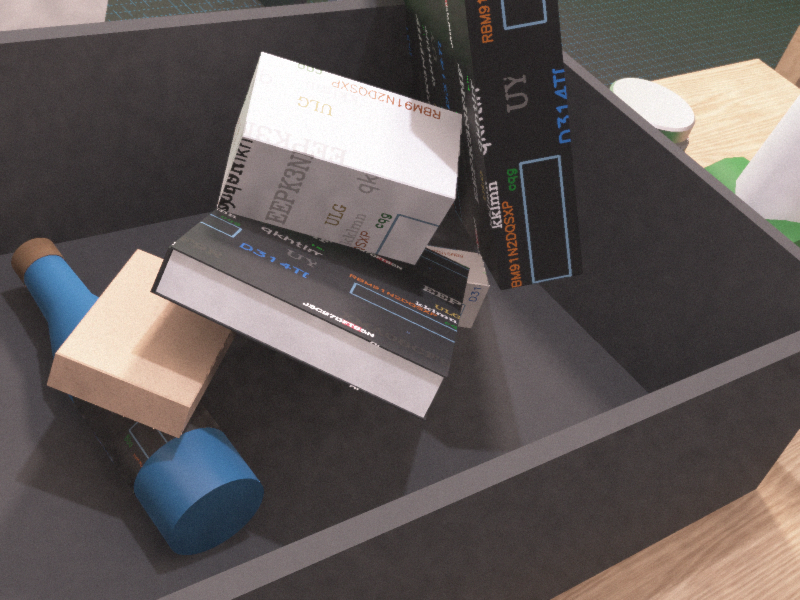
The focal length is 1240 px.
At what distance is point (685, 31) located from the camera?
3853mm

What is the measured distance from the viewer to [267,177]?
71.2cm

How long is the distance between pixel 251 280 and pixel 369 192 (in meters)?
0.102

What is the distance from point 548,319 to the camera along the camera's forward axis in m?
0.962

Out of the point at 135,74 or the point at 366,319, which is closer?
the point at 366,319

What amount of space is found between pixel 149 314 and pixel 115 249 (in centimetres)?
17.9

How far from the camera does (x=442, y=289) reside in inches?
31.20

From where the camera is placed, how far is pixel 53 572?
2.184 ft

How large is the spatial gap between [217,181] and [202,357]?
256mm

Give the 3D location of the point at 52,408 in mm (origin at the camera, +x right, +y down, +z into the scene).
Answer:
(-210, 65, 750)

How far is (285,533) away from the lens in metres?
0.731

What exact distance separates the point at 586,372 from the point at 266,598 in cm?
46.9

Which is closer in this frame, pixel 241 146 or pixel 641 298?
pixel 241 146

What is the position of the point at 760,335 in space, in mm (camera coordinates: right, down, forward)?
(244, 24, 842)

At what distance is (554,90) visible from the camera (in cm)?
69.5

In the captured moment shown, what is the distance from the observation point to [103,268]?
85.7 centimetres

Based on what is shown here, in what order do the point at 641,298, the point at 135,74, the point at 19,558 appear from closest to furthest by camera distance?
1. the point at 19,558
2. the point at 135,74
3. the point at 641,298

